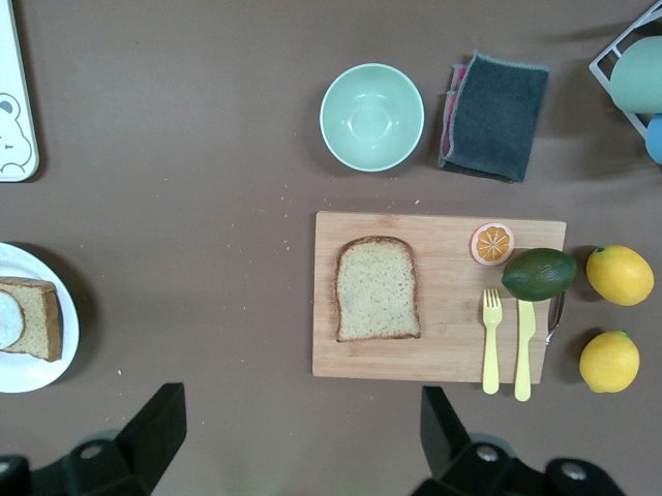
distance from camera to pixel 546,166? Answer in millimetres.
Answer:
519
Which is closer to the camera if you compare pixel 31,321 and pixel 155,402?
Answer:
pixel 155,402
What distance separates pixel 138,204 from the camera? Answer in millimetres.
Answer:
542
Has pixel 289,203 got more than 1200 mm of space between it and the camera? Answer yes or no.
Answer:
no
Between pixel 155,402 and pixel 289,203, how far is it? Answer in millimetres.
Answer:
421
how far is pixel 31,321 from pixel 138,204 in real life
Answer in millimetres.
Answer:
216
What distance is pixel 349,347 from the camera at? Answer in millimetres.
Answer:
567
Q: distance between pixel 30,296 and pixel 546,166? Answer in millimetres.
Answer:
705
